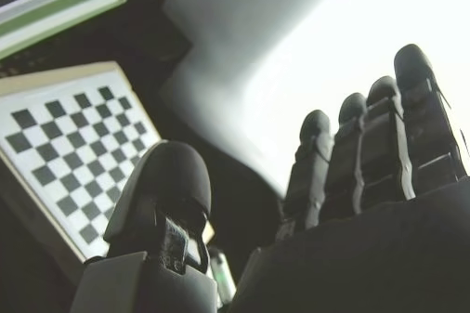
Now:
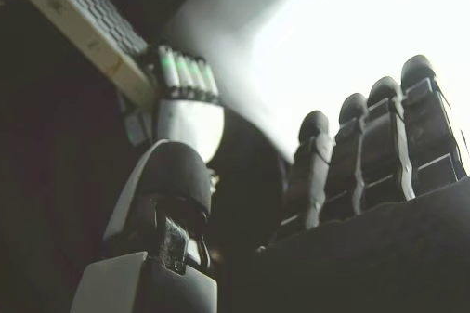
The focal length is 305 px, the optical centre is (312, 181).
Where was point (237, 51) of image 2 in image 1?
[230, 102]
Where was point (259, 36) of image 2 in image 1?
[249, 87]
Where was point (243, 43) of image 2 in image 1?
[235, 94]
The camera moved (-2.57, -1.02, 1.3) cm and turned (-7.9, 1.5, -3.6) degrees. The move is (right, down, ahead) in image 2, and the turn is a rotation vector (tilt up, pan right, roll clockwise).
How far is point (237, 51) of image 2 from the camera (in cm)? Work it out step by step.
Same point in image 1: (230, 102)
Lens distortion: small
Without the rotation = (230, 102) rotated by (7.9, -1.5, 3.6) degrees = (224, 49)
Parallax in x = 224 − 237 = -13 px
Pixels from centre = 224 − 312 = -88 px
Depth = (focal length × move right − pixels from centre × move ahead) ÷ parallax = (305 × (-2.57) − (-88) × 1.3) ÷ (-13) = (-783.85 − (-114.4)) ÷ (-13) = -669.45 ÷ (-13) = 51.5 cm
